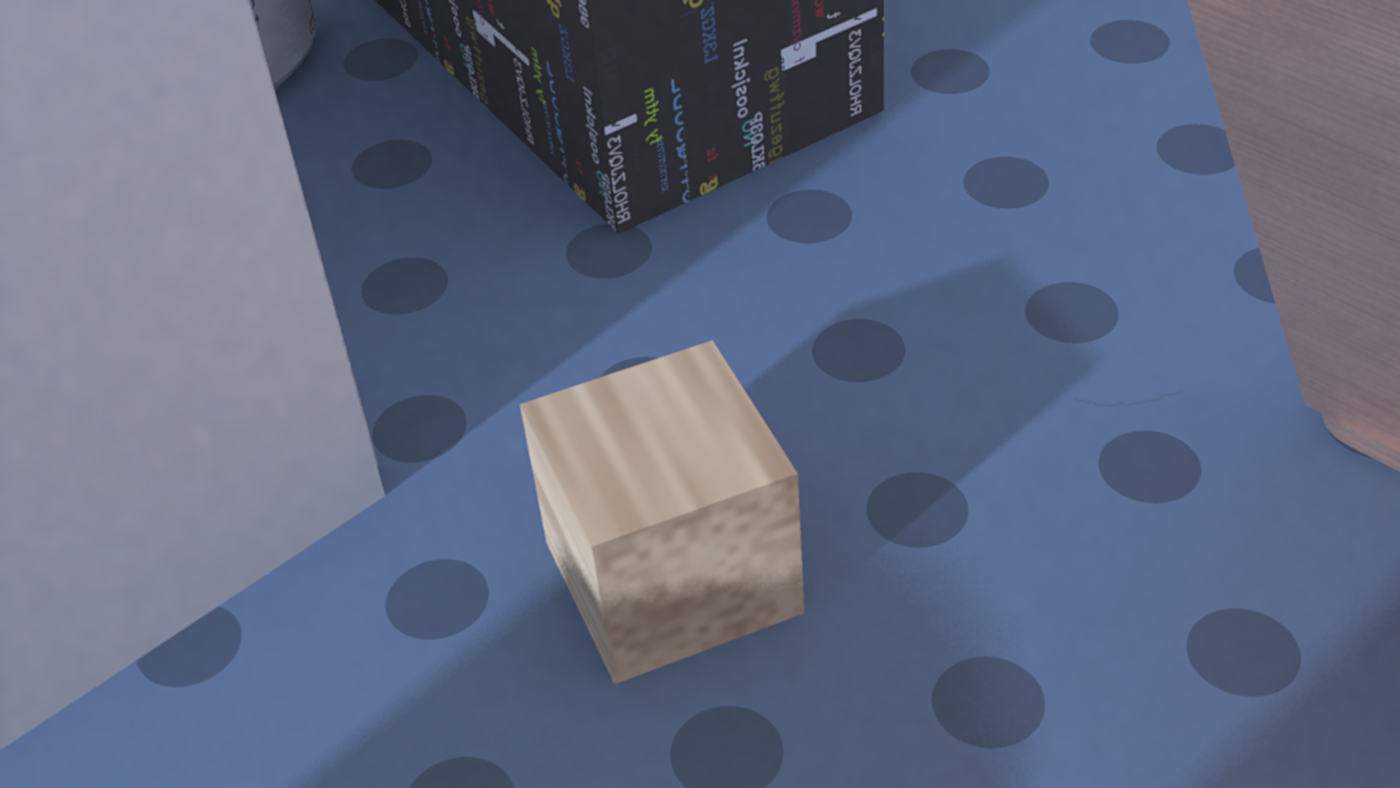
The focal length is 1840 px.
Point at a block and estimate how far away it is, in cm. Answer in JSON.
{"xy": [667, 509], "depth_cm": 26.7}
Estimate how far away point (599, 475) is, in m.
0.27
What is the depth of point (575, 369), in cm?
33.8
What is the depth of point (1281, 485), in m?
0.30
